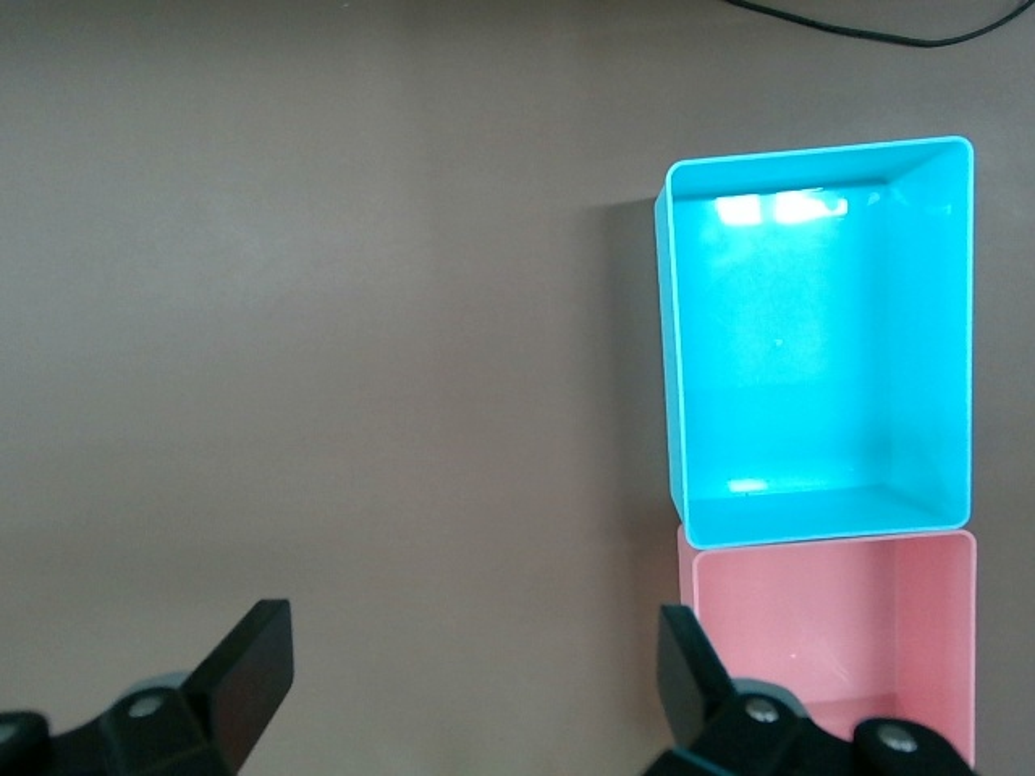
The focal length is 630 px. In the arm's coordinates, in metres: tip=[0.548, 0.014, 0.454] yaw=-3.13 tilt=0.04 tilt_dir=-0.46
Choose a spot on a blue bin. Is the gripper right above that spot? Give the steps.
Blue bin: pixel (671, 358)
Going straight down, the gripper lands at: (521, 405)
Offset right in the image: about 0.135 m
Offset up in the image: about 0.047 m
Image right, in the arm's axes = (cos(yaw), sin(yaw)) = (cos(-3.13), sin(-3.13)) = (-1.000, -0.012)
Image up, in the arm's axes = (-sin(yaw), cos(yaw)) = (0.012, -1.000)
Move = offset right * image right + offset up * image up = 0.135 * (-1.000, -0.012) + 0.047 * (0.012, -1.000) = (-0.134, -0.049) m
New position = tip + move = (0.548, 0.014) + (-0.134, -0.049) = (0.414, -0.035) m
Distance to move = sqrt((-0.134)^2 + (-0.049)^2) = 0.143 m
Lined up (within 0.02 m)? 0.143 >= 0.02, so no
